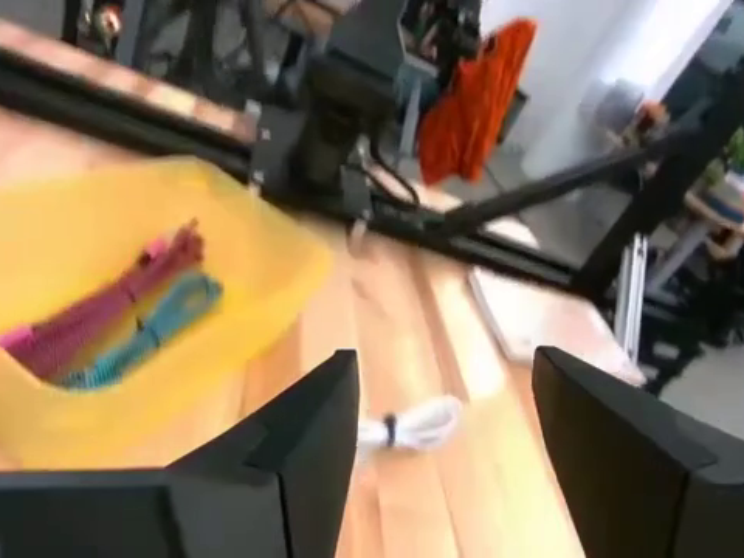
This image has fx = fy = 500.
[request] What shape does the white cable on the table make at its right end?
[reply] It bends round into a rounded loop.
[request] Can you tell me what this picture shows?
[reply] A blurry view past dark gripper fingers of a wooden table with a bundled white cable, a yellow container holding pink and teal bundled cords, and black metal bars behind.
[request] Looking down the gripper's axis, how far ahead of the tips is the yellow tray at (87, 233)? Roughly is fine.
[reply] 17 centimeters.
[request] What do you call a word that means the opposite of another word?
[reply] An antonym
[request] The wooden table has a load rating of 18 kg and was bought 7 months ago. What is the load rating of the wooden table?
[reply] 18 kg
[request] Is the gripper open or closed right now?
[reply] It is open.
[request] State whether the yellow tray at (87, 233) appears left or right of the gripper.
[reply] Left.
